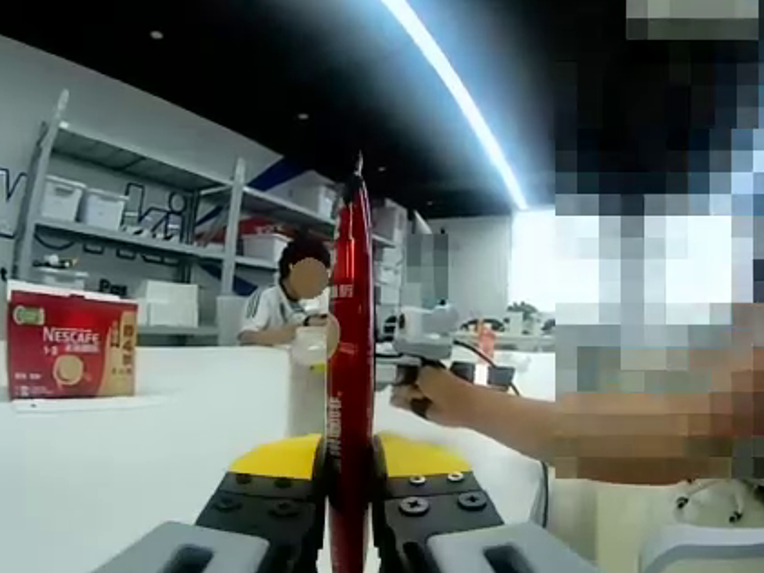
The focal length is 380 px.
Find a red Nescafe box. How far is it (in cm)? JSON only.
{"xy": [71, 347], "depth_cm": 47.8}
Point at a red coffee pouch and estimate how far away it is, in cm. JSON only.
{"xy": [351, 383], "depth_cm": 9.8}
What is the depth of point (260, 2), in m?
1.980
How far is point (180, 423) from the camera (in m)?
0.495
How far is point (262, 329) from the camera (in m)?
1.685
